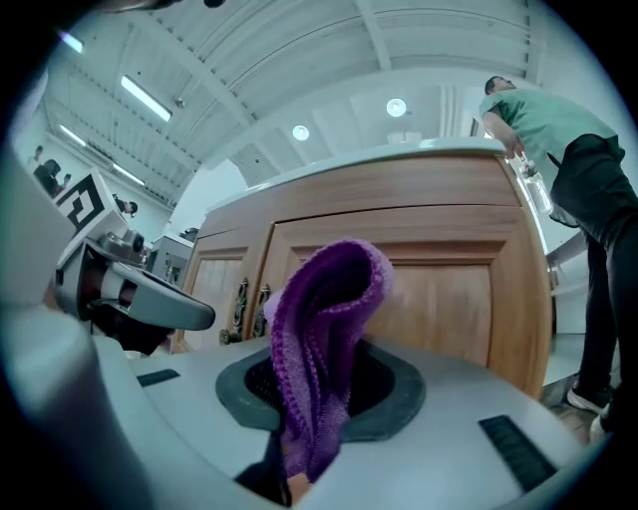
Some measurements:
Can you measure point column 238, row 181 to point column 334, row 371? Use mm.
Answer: Roughly 4861 mm in a straight line.
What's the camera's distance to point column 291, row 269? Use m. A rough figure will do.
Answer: That's 0.15 m.
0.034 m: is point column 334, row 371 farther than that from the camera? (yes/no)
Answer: Yes.
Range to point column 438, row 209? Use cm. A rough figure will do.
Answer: Point column 438, row 209 sits about 11 cm away.
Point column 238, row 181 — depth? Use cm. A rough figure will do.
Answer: It's about 370 cm away.
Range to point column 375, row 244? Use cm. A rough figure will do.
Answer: About 13 cm.
